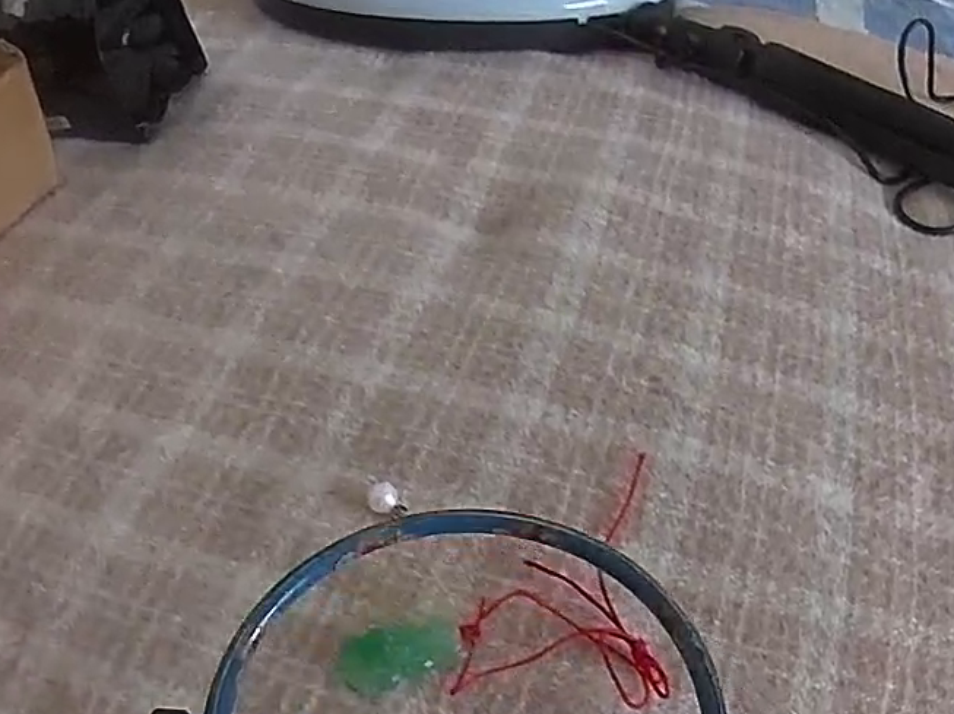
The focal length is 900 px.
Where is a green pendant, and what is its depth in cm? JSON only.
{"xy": [387, 657], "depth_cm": 22.1}
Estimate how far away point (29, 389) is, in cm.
28.0
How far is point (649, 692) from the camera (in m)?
0.217
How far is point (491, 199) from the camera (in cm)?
33.6
